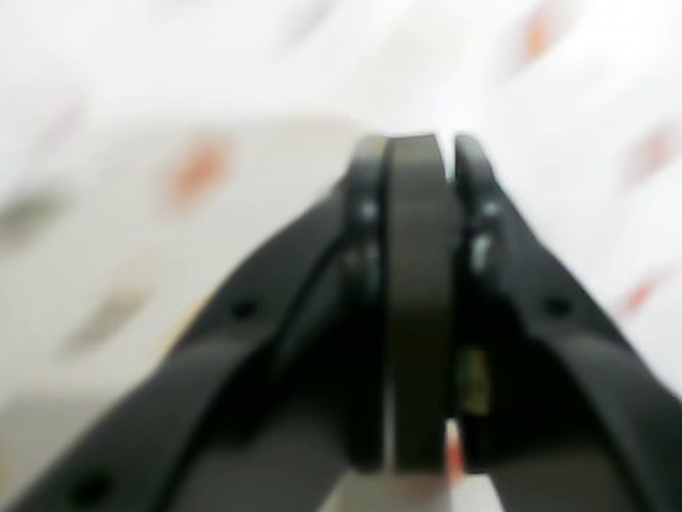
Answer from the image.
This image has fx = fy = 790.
Q1. Which is further off, the point at (368,53) or the point at (295,472)?
A1. point at (368,53)

Q2. Could you check if the point at (309,88) is closer to the camera than 0.07 m? (Y/N)
A2. N

Q3. The point at (672,175) closer than the point at (413,234)? (Y/N)
A3. N

Q4. how much deeper in the frame is the point at (435,409) than the point at (579,361)
Give it in metres.
A4. 0.020

Q5. The point at (413,234) from the point at (435,409), distance? Give it in metres.
A5. 0.022

Q6. Find the distance between the point at (672,175) and the point at (295,472). Give it in metres.
A6. 0.077

